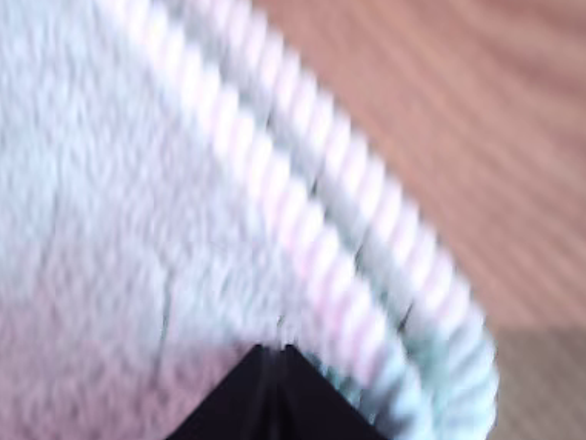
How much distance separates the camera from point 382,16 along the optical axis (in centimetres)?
15.6

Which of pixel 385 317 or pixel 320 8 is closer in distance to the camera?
pixel 385 317

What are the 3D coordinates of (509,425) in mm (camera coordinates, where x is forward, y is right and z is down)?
(138, 42, 40)

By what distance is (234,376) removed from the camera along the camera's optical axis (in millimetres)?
114

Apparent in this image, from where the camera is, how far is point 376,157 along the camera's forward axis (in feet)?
0.492

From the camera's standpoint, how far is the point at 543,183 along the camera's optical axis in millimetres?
146

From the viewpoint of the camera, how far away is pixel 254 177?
143mm

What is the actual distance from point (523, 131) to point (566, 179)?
0.043 ft

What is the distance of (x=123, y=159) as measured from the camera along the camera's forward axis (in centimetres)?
14.5

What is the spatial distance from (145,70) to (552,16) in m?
0.088

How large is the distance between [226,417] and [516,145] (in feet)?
0.285

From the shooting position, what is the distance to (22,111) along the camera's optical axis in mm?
148

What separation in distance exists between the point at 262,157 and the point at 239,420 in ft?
0.203

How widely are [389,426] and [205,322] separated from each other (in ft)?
0.134

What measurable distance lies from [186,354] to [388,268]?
4.4 cm

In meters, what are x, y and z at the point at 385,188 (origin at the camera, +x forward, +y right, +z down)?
(0.146, 0.019, -0.007)

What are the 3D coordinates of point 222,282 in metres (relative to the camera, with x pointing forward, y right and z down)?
(0.140, -0.014, 0.013)

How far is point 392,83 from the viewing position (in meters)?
0.153

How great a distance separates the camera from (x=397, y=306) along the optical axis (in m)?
0.136
